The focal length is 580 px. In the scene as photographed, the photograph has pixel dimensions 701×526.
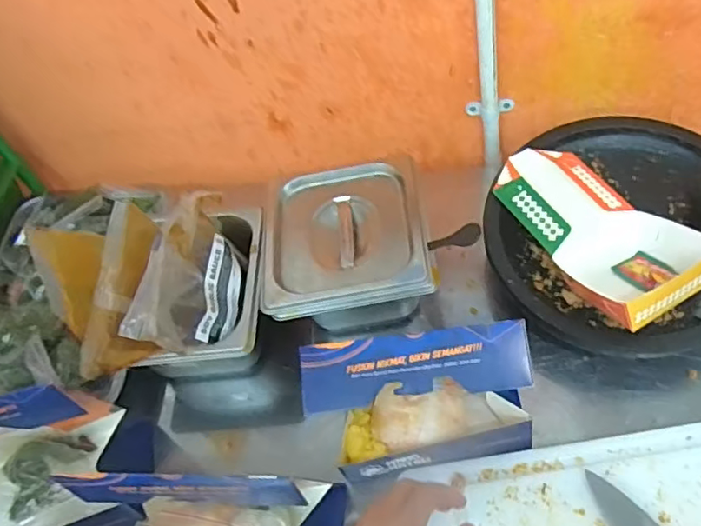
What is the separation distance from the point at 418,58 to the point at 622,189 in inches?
11.00

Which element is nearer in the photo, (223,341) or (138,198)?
(223,341)

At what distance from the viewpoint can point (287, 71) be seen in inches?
28.58

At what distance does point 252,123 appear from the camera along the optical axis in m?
0.81

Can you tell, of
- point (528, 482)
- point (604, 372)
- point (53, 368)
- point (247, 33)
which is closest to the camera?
point (528, 482)

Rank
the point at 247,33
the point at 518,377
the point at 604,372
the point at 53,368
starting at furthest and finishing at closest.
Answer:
the point at 247,33
the point at 53,368
the point at 604,372
the point at 518,377

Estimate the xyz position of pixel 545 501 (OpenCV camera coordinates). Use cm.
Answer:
(17.4, 21.1, 48.2)

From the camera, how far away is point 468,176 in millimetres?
819

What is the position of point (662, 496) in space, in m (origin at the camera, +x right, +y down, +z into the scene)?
(0.273, 0.204, 0.460)

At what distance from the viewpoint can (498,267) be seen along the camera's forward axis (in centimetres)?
57.5

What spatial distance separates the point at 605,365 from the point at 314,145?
0.47m

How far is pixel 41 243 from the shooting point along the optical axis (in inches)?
22.34

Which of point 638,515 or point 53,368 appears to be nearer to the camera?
point 638,515

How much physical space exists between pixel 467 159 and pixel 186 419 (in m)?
0.49

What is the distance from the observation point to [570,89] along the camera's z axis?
2.300 ft

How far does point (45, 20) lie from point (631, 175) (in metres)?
0.66

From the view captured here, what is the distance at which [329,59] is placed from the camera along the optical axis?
0.71 metres

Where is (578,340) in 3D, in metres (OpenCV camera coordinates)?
(0.221, 0.074, 0.528)

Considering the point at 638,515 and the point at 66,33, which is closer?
the point at 638,515

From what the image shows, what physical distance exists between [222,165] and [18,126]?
0.797ft

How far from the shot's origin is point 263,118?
2.611ft

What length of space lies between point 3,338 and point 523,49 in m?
0.63

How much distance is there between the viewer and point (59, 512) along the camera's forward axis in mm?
566
